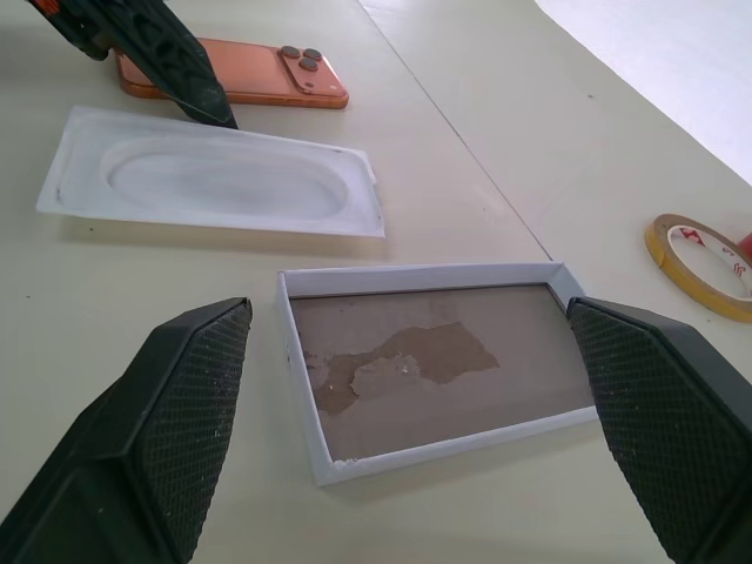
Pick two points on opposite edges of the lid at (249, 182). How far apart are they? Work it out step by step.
True span ≈ 18.1 cm
Edge pixels: (54, 158), (377, 199)
Span in pixels = √((377 - 54)² + (199 - 158)²) = 326 px
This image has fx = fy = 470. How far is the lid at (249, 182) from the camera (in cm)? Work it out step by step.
Depth = focal length × true span / span in pixels = 470 × 18.1 / 326 = 26.1 cm
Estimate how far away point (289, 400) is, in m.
0.194
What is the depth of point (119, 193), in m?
0.240
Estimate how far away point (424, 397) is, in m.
0.215
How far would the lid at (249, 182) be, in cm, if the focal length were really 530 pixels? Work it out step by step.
Depth = focal length × true span / span in pixels = 530 × 18.1 / 326 = 29.4 cm
